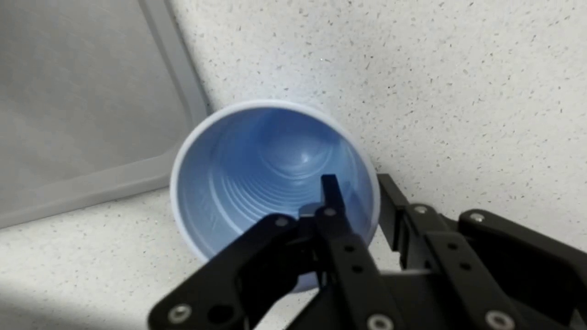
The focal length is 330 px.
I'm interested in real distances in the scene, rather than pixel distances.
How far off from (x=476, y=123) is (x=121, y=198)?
296 millimetres

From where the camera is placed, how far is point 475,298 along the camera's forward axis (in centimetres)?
7.6

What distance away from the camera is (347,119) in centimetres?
26.0

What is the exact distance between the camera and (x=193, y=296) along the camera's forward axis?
8.6 centimetres

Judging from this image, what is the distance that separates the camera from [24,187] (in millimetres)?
264

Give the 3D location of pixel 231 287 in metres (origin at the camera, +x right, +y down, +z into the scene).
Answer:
(-0.017, 0.033, 0.089)

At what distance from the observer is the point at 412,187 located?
29.3 centimetres

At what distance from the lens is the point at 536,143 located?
280mm

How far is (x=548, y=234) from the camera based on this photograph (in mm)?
327

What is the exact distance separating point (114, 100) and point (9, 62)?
6.7cm

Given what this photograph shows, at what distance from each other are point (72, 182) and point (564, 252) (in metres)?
0.304

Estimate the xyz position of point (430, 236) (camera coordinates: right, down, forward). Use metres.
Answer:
(0.040, 0.023, 0.101)

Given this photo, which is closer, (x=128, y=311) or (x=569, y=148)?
(x=569, y=148)

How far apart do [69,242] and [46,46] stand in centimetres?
17.0

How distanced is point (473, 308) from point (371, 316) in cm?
2.3

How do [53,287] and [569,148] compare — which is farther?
[53,287]

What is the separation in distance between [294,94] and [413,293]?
0.184 m

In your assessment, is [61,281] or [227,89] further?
[61,281]

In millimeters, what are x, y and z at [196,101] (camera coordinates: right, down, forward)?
(-69, -41, 229)

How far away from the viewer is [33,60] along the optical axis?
22.2 centimetres

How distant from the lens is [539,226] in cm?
32.2

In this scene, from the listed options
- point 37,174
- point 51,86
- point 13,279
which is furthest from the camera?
point 13,279

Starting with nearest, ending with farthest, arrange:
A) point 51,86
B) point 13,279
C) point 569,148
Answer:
point 51,86
point 569,148
point 13,279
